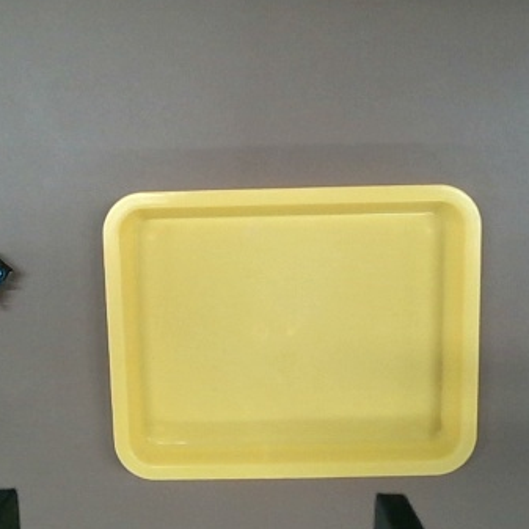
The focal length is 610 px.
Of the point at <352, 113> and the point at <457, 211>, the point at <457, 211> is higher.
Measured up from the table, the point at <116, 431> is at 3.0 cm.
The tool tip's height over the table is 41.1 cm.
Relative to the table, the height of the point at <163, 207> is 2.4 cm.
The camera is 56.7 cm above the table.
